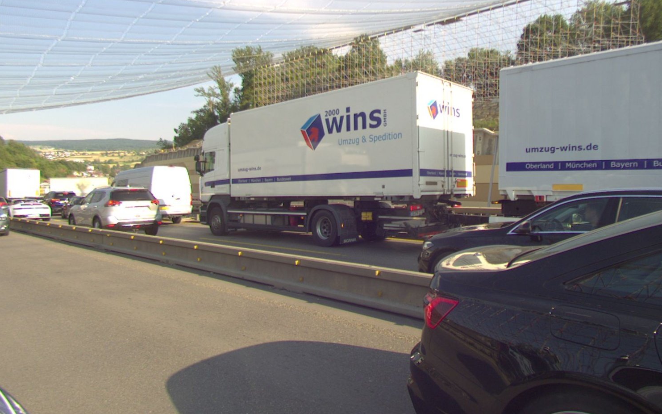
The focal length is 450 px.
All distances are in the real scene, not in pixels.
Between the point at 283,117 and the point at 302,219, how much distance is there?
9.49ft

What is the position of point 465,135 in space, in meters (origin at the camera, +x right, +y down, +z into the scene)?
(3.40, -1.75, 10.96)

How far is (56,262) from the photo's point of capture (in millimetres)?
10155

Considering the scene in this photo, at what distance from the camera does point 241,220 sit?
568 inches

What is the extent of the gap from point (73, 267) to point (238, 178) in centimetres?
578

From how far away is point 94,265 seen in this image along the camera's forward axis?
9.60m

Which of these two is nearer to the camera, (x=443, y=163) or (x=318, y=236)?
(x=443, y=163)

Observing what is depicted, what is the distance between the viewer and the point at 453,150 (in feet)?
34.2

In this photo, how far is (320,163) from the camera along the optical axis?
458 inches

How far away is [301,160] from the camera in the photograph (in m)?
12.2

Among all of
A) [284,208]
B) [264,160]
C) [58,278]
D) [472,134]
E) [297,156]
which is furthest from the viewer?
[284,208]

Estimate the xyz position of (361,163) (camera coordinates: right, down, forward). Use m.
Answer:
(0.75, -1.02, 10.64)

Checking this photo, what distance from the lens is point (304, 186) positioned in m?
12.1

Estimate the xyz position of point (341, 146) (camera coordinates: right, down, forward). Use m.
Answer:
(0.27, -1.48, 11.10)

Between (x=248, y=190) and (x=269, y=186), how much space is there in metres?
1.07

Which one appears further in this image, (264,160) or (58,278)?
(264,160)

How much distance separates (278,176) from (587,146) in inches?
322

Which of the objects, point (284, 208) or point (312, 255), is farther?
point (284, 208)

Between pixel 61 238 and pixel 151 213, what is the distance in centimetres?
298

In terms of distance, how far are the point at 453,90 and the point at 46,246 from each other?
12374mm

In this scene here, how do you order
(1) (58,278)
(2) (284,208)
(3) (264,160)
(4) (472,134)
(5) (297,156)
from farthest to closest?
(2) (284,208) → (3) (264,160) → (5) (297,156) → (4) (472,134) → (1) (58,278)

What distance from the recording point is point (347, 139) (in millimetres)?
10932

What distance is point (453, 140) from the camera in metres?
10.5
